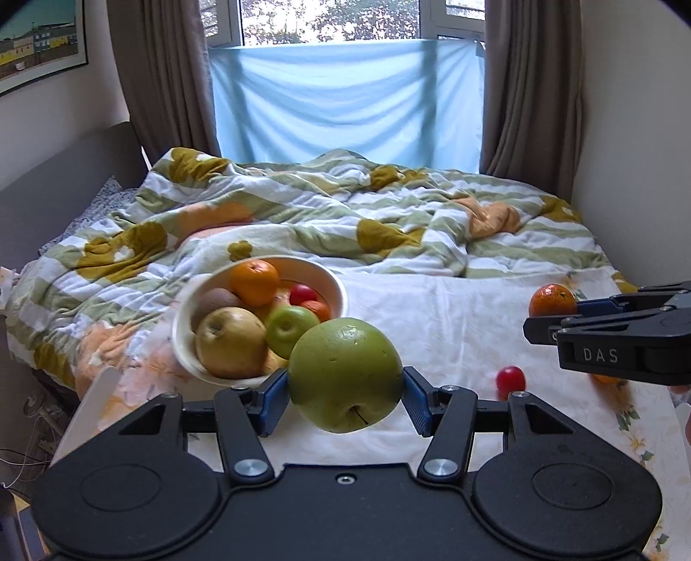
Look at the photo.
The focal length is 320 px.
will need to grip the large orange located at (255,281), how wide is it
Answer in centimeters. Just about 5.8 cm.
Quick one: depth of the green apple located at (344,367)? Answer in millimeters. About 120 mm from the camera.
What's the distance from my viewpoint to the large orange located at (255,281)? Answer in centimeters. The camera is 34.8 cm from the large orange located at (255,281).
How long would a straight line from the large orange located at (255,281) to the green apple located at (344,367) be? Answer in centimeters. 25.3 cm
